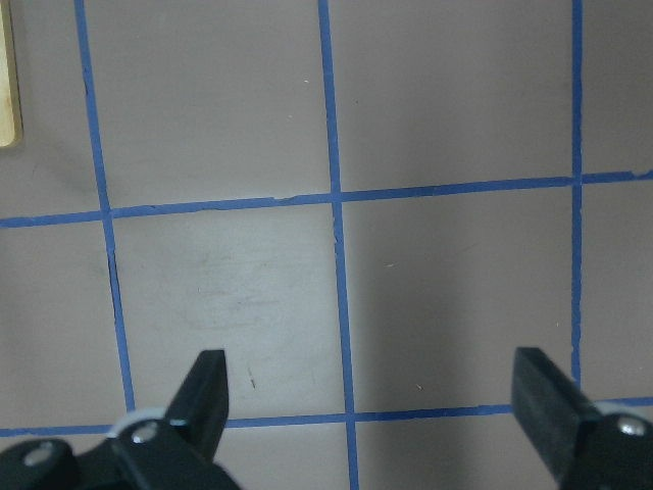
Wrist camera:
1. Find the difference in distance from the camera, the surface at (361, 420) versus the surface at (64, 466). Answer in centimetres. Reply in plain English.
Relative to the camera, the surface at (361, 420) is deeper than the surface at (64, 466) by 41.8 centimeters.
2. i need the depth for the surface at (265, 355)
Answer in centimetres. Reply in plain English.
The depth of the surface at (265, 355) is 50.5 centimeters.
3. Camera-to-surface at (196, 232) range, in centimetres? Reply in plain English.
The range from the camera to the surface at (196, 232) is 48.9 centimeters.
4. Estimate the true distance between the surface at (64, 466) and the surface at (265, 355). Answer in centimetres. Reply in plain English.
Measured in 3D, the distance from the surface at (64, 466) to the surface at (265, 355) is 41.9 centimeters.
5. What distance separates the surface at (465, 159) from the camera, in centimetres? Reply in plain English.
Relative to the camera, the surface at (465, 159) sits at a depth of 47.0 centimeters.
